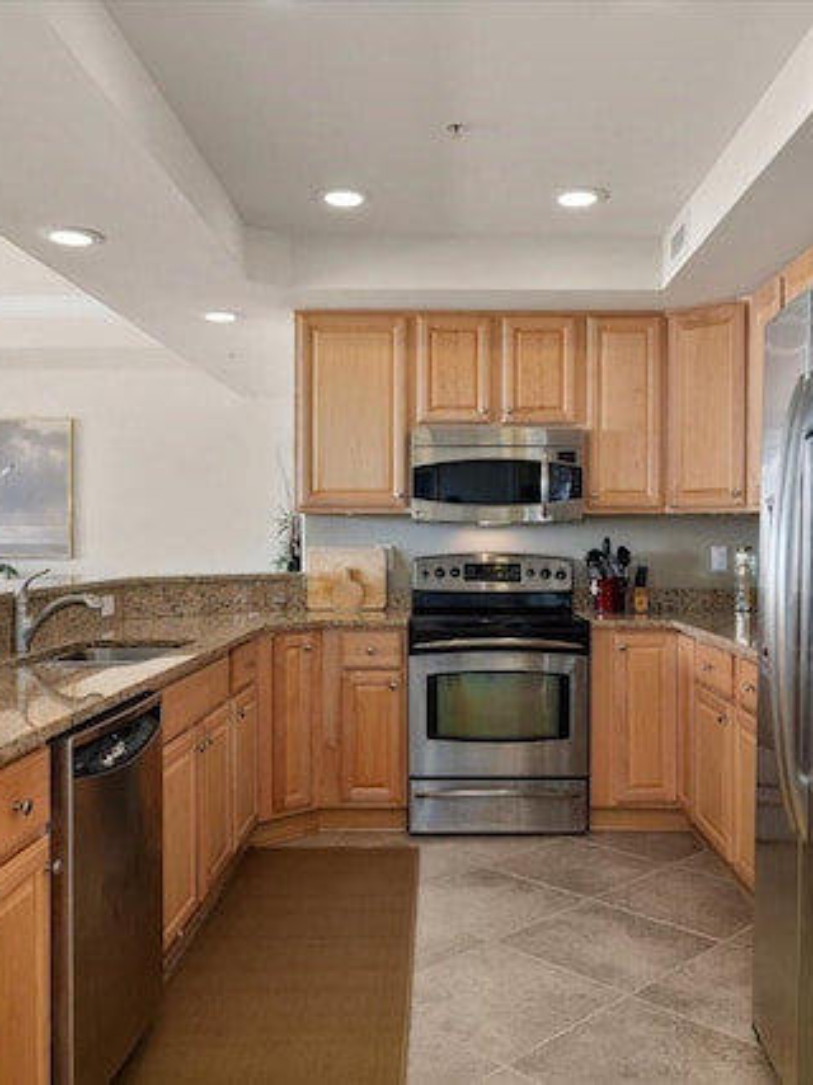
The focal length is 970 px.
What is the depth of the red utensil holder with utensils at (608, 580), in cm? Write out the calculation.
Edge pixels: (608, 536), (600, 614)
Real span: about 37.5 cm
Span in the image = sqrt((608 - 600)^2 + (614 - 536)^2) = 78 px
Distance = focal length * real span / span in the image = 970 * 37.5 / 78 = 466.3 cm
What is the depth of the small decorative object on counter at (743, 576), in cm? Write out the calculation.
Edge pixels: (745, 546), (744, 613)
Real span: about 31.6 cm
Span in the image = sqrt((745 - 744)^2 + (613 - 546)^2) = 67 px
Distance = focal length * real span / span in the image = 970 * 31.6 / 67 = 457.5 cm
